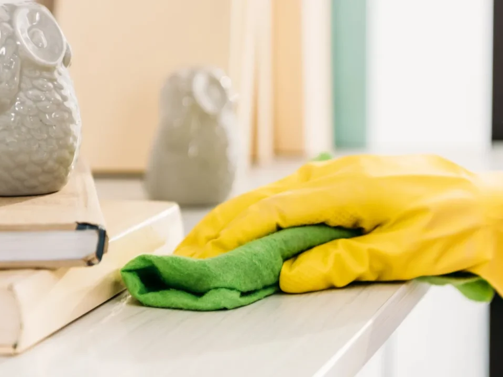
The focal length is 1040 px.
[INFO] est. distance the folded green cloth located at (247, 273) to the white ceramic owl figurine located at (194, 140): 0.34 m
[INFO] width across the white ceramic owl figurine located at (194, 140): 0.07 m
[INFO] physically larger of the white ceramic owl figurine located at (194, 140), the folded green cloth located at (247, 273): The folded green cloth
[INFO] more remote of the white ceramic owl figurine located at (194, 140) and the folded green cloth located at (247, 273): The white ceramic owl figurine
